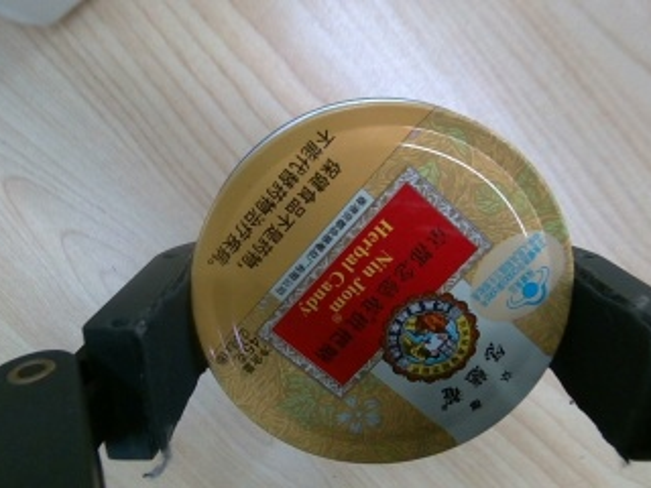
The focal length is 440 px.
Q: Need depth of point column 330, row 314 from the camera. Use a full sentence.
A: The distance between the camera and point column 330, row 314 comes out to 78 millimetres.
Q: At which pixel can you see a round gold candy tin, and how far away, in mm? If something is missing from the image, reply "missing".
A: column 381, row 275, 77 millimetres
